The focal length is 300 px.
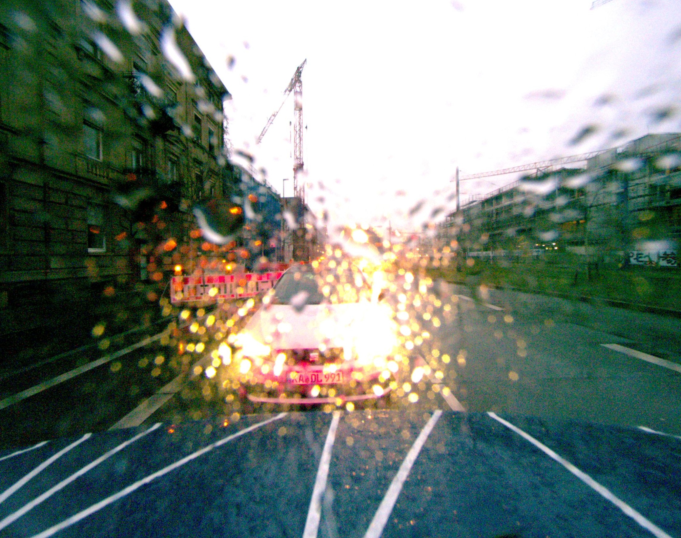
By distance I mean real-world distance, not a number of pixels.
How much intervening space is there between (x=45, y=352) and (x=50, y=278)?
18.1 ft

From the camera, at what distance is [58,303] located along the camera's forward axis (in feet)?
31.9

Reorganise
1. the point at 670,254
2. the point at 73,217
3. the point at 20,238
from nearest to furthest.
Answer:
1. the point at 20,238
2. the point at 73,217
3. the point at 670,254

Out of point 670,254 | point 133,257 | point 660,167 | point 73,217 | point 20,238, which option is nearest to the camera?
point 20,238

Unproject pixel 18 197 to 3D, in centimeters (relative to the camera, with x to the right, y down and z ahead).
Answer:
(-943, -210, 863)

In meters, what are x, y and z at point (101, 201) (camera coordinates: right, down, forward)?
(-9.38, -2.65, 11.59)

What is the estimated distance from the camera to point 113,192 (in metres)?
12.0

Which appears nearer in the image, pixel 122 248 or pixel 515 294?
pixel 515 294

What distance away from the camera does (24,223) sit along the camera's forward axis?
8.78 m

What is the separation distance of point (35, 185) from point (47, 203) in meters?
0.60

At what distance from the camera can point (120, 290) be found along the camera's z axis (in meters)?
12.4

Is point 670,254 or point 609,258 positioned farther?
point 609,258

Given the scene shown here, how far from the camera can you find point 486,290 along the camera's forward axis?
12912 millimetres

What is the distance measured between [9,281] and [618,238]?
7133cm

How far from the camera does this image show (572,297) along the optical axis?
1000cm

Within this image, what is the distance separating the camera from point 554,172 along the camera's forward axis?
6405 cm

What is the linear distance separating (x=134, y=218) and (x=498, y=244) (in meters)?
79.9

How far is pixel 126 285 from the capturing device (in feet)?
42.3

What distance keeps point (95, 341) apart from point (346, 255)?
1413 cm

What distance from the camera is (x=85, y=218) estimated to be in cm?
1098

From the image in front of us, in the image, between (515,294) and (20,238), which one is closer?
(20,238)

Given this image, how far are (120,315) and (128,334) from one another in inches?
105

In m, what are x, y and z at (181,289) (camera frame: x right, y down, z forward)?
(-5.48, 0.70, 10.27)
